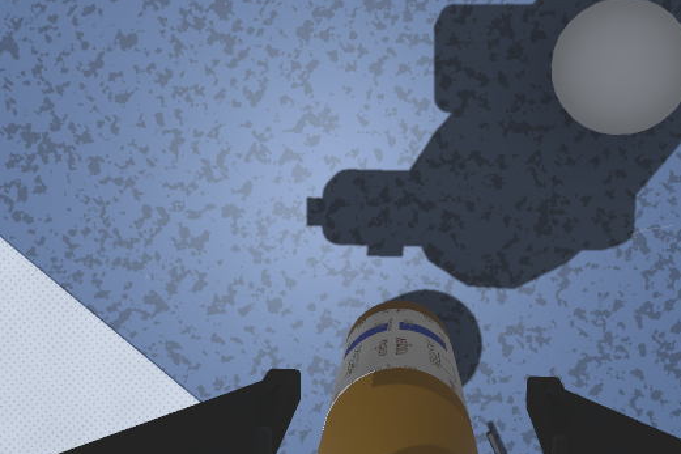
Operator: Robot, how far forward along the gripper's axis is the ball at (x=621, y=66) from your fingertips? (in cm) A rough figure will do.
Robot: 12 centimetres in the pointing direction.
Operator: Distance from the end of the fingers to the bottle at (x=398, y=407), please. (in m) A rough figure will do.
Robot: 0.06 metres in a straight line.
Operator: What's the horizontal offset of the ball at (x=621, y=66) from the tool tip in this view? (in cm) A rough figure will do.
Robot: For the ball at (x=621, y=66): 8 centimetres to the right.
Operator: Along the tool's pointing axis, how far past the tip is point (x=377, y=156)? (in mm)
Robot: Point (x=377, y=156) is 168 millimetres ahead.
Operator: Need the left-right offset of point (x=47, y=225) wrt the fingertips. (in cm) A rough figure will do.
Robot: 17 centimetres to the left, more or less.
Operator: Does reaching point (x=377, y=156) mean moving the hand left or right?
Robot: Confirmed: left.
